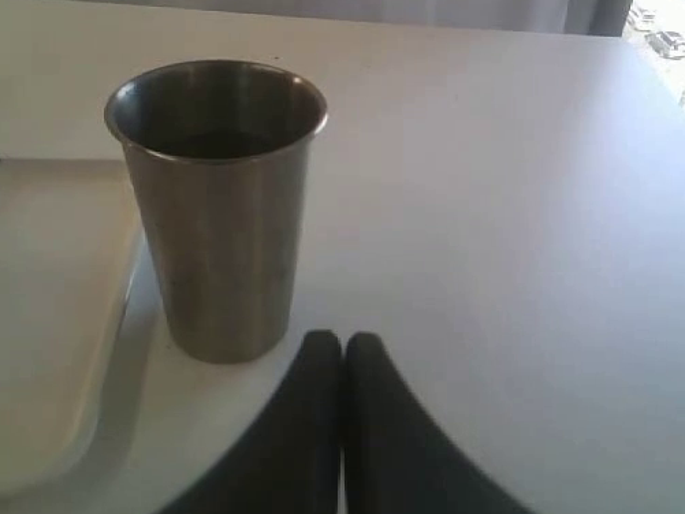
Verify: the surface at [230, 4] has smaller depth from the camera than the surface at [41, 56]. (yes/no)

No

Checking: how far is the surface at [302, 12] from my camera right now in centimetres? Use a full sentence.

The estimated depth of the surface at [302, 12] from the camera is 73.8 centimeters.

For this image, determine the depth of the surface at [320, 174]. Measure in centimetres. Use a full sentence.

Along the camera's viewing axis, the surface at [320, 174] is 47.0 centimeters out.

